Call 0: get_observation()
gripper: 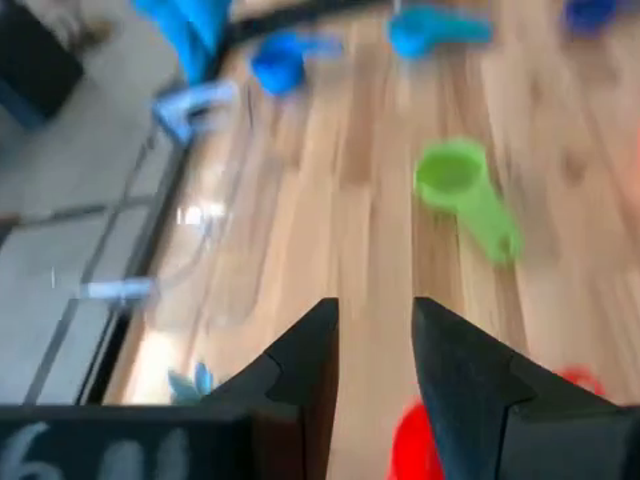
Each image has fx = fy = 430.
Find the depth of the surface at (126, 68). about 331.4 cm
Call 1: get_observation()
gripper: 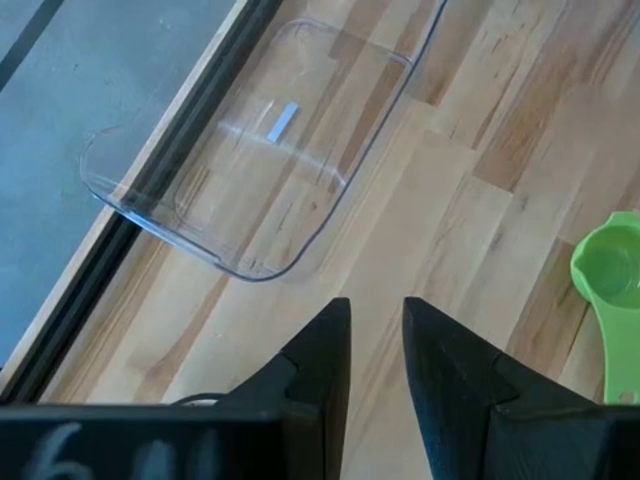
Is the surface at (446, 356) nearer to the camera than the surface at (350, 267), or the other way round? the surface at (446, 356)
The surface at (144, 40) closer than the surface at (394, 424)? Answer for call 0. no
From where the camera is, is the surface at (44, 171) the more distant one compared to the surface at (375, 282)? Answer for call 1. yes
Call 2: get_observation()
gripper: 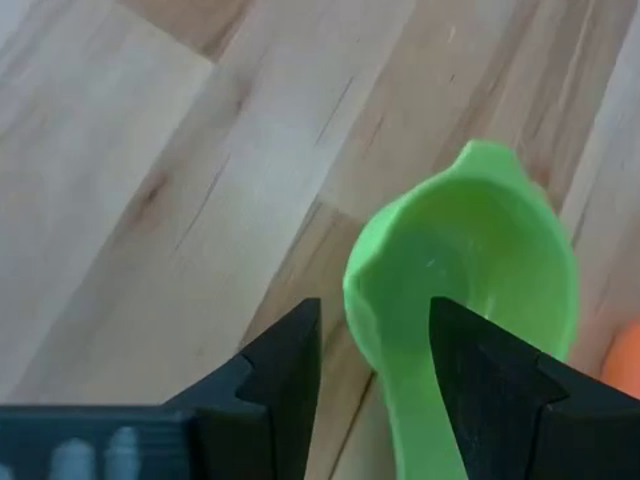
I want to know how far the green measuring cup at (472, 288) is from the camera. about 14.2 cm
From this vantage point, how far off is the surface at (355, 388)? about 13.3 cm
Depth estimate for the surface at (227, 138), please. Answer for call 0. about 63.0 cm
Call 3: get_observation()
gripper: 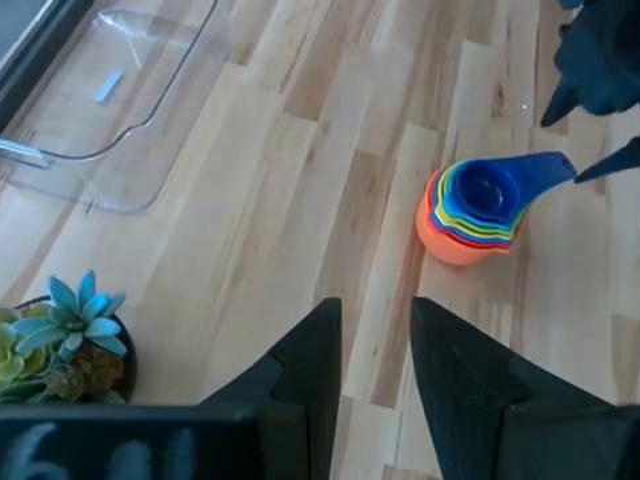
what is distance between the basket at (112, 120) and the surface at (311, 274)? about 24.6 cm
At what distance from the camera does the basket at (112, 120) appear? about 42.6 cm
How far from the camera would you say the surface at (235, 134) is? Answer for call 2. about 12.6 cm
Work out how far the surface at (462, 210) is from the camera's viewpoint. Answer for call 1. about 35.4 cm
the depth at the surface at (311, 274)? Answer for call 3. about 37.9 cm
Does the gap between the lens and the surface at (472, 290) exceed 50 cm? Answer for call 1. no
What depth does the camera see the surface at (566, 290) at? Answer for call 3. about 38.9 cm
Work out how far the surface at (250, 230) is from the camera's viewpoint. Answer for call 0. about 50.7 cm
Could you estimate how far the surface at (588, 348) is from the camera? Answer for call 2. about 16.2 cm
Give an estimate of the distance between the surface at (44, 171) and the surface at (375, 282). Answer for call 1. about 150.5 cm
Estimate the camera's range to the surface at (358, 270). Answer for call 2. about 10.1 cm
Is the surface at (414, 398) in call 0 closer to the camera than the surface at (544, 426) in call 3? no
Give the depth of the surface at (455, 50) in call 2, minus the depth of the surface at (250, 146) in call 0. -44.8 cm
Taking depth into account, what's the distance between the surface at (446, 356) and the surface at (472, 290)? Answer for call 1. about 28.5 cm
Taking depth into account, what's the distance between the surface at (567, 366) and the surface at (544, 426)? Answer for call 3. about 37.6 cm
